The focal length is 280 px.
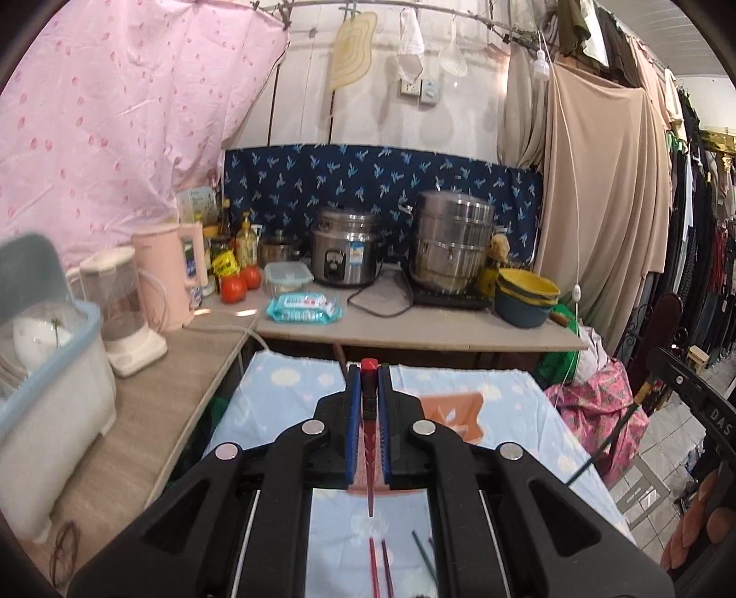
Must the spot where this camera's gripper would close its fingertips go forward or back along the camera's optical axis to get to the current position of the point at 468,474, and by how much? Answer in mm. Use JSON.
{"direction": "back", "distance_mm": 73}

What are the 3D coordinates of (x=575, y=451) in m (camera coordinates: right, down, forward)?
(0.417, 0.309, 0.395)

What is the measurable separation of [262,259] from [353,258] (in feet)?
1.31

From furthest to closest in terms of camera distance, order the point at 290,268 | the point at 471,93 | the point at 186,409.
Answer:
the point at 471,93, the point at 290,268, the point at 186,409

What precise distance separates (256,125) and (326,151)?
40.4 centimetres

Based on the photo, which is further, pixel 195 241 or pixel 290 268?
pixel 290 268

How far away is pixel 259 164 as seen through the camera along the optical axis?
105.6 cm

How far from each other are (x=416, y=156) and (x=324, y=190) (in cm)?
40.9

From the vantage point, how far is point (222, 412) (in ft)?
1.50

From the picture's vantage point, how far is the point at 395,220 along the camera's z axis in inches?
46.32

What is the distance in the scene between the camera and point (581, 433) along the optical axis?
2.308 ft

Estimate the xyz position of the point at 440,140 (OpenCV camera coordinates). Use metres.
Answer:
(0.330, -0.727, 1.131)

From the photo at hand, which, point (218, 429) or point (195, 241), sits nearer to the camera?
point (218, 429)

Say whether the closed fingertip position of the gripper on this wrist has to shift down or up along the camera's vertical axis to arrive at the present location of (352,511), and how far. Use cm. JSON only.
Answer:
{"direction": "down", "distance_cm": 25.4}

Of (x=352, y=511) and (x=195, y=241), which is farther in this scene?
(x=195, y=241)

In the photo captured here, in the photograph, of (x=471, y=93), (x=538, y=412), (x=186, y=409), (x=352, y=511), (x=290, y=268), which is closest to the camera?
(x=352, y=511)

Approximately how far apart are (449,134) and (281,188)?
80.4 cm

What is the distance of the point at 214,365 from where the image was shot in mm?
486

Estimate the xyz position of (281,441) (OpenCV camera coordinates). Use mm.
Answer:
(-25, 41, 71)

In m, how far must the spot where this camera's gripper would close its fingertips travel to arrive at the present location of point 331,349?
0.60

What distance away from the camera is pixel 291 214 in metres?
1.17

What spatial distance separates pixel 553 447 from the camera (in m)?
0.41

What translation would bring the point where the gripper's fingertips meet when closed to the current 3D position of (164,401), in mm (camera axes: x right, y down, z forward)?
(-351, 142, 238)

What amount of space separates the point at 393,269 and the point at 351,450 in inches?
46.62

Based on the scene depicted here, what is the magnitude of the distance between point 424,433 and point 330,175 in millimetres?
1162

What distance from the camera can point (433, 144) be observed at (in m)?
1.14

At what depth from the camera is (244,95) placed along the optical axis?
886 millimetres
